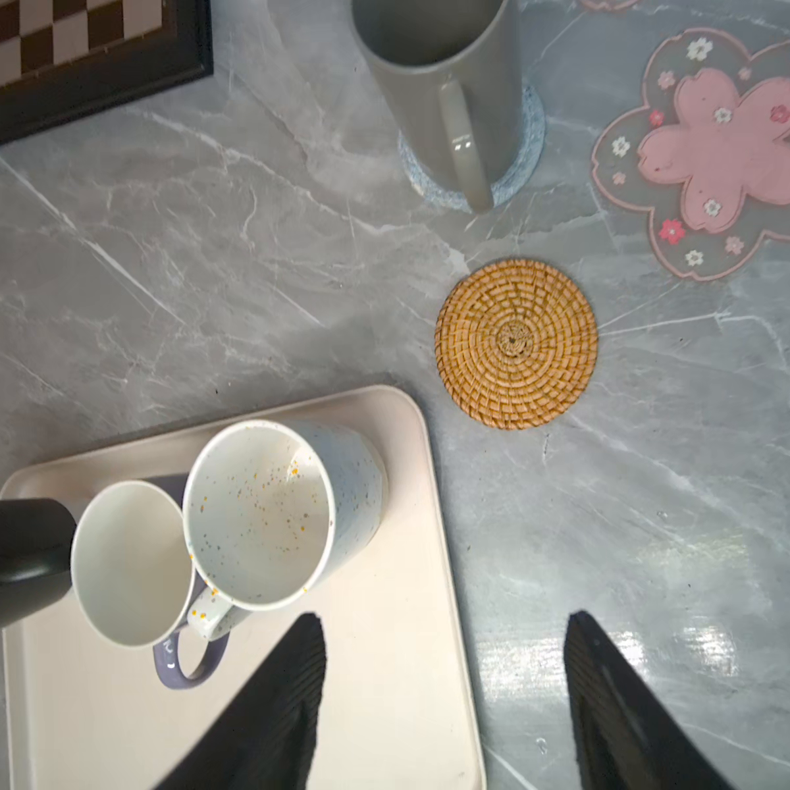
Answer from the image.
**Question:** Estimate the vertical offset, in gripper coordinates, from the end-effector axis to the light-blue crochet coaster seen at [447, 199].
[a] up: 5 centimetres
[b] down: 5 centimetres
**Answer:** a

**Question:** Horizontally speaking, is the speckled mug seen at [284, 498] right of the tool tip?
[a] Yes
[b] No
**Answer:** b

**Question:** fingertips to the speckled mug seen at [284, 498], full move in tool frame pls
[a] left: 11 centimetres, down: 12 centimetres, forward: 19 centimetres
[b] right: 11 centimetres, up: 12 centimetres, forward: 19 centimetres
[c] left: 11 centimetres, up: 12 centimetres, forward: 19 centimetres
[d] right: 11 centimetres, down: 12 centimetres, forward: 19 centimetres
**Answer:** a

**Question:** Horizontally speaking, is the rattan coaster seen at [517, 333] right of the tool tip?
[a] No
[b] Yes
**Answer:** b

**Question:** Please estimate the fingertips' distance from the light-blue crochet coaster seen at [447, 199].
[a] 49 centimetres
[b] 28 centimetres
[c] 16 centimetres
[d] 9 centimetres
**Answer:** b

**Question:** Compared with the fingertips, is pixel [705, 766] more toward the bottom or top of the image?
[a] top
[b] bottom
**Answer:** b

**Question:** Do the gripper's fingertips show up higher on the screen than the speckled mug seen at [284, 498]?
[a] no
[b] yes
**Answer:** a

